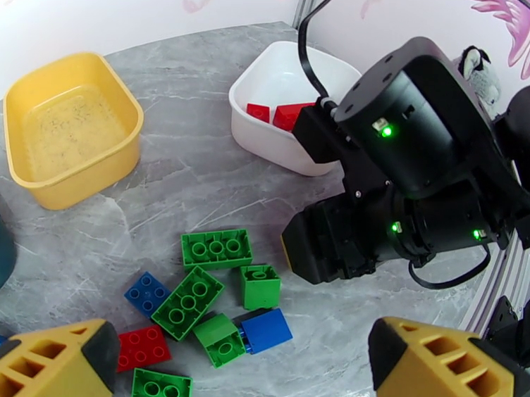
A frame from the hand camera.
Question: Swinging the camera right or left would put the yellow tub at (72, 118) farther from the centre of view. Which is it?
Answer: right

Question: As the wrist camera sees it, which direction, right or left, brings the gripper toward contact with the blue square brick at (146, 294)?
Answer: left

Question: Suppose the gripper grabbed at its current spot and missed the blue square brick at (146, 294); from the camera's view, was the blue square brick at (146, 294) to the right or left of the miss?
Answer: left

